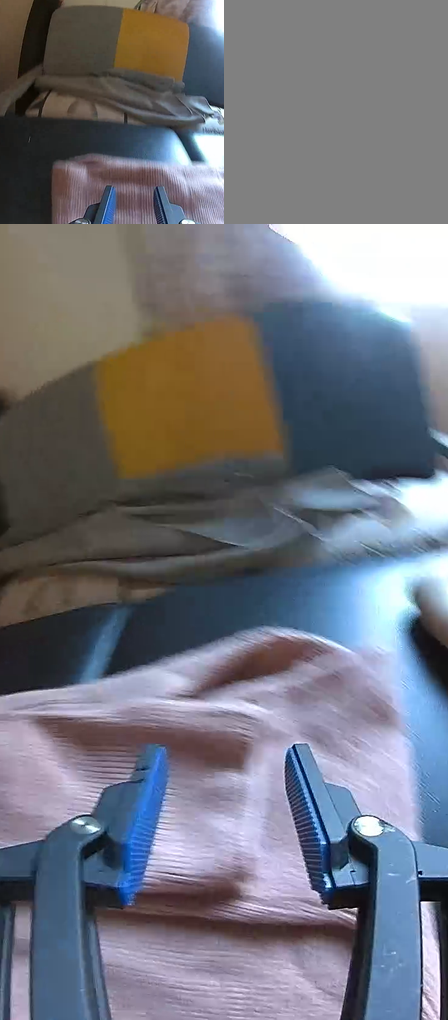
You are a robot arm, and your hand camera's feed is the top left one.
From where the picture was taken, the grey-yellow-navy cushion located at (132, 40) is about 869 mm away.
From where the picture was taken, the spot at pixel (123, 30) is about 858 mm away.
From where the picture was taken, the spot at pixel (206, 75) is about 924 mm away.
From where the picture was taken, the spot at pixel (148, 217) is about 182 mm away.
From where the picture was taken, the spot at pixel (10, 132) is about 359 mm away.
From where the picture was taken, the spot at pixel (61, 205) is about 190 mm away.
